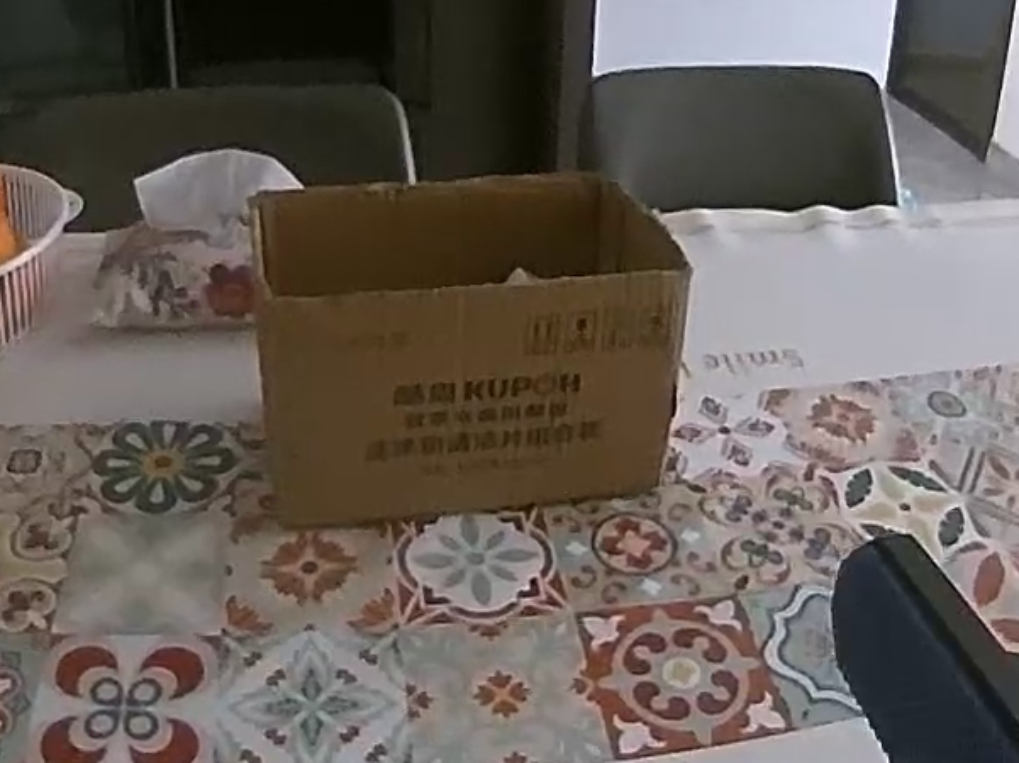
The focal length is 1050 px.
Q: in this photo, which way does the open brown cardboard box at <468, 351> have to slide to end up at the floral tissue pouch at <172, 267>: right or left?
A: left
Q: The open brown cardboard box at <468, 351> narrower than 12 centimeters?
A: no
